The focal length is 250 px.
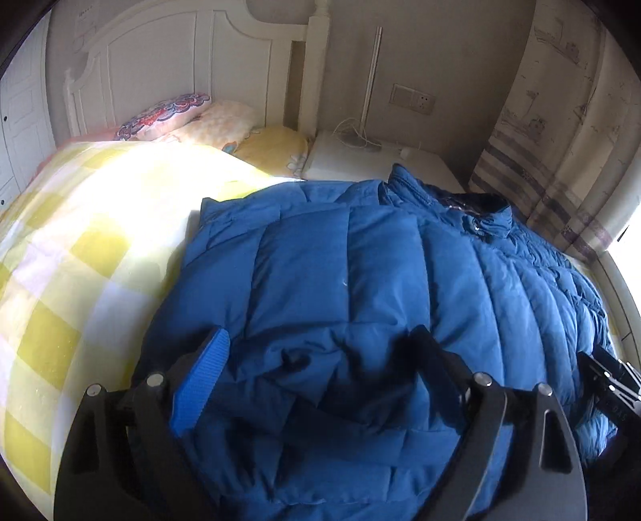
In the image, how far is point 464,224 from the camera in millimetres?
242

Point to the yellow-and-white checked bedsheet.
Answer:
(80, 261)

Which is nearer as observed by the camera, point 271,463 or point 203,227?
point 271,463

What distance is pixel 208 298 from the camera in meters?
0.117

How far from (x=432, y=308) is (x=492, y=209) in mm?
239

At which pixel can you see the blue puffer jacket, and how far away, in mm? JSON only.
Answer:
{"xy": [360, 289], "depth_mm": 124}

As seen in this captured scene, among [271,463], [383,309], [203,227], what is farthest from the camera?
[203,227]

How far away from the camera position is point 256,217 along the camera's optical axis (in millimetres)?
174

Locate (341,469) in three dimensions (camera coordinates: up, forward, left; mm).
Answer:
(-88, 78, -9)

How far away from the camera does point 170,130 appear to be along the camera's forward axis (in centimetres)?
54.1

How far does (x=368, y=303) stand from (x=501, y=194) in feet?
2.530

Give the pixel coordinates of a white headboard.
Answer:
(160, 60)

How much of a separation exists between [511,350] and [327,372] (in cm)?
11.0

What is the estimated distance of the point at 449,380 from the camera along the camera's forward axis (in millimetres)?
71

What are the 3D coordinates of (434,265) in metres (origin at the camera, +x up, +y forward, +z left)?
(-0.001, 0.143, -0.072)

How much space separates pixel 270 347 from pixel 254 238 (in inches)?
2.91

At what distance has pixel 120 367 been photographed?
11.7 cm

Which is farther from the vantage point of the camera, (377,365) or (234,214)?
(234,214)

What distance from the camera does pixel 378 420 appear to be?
3.43 inches

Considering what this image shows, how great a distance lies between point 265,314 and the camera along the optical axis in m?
0.115
